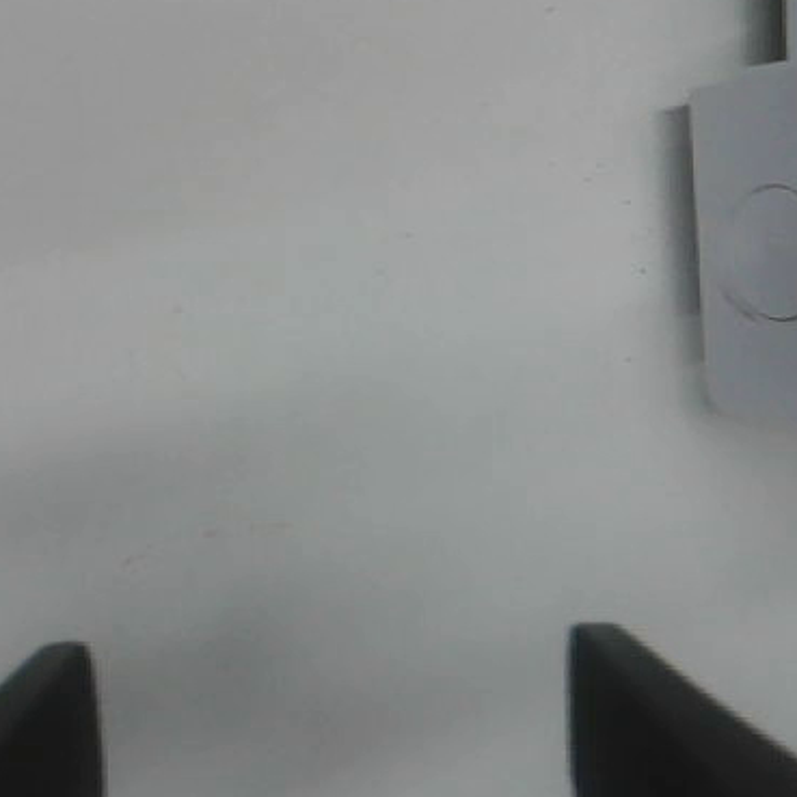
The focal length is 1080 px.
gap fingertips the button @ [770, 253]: 0.21 metres.
